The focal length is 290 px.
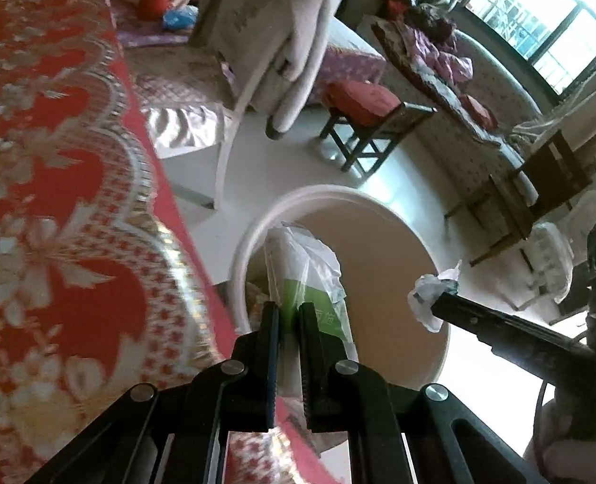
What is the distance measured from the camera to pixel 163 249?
180mm

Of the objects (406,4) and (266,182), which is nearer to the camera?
(266,182)

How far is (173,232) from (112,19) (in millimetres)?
422

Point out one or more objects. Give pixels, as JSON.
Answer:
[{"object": "white-and-green plastic pack", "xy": [306, 274]}, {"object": "red-and-gold patterned tablecloth", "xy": [31, 145]}]

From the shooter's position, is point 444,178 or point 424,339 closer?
point 424,339

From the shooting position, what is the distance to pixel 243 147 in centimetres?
125.7

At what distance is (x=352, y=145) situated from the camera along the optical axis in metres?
1.53

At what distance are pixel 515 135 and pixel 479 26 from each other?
1.43 m

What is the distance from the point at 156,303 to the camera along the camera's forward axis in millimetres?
161

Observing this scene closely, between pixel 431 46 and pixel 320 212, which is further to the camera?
pixel 431 46

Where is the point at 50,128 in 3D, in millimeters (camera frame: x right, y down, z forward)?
(-219, -102, 174)

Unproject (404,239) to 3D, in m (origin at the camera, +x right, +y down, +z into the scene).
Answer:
(0.140, -0.003, 0.365)

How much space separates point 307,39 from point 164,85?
0.40 m

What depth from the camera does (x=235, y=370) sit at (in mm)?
74

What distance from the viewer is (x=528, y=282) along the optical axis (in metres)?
1.87

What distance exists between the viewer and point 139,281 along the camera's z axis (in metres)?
0.16

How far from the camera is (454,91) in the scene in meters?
1.88

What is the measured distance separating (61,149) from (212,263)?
817 mm
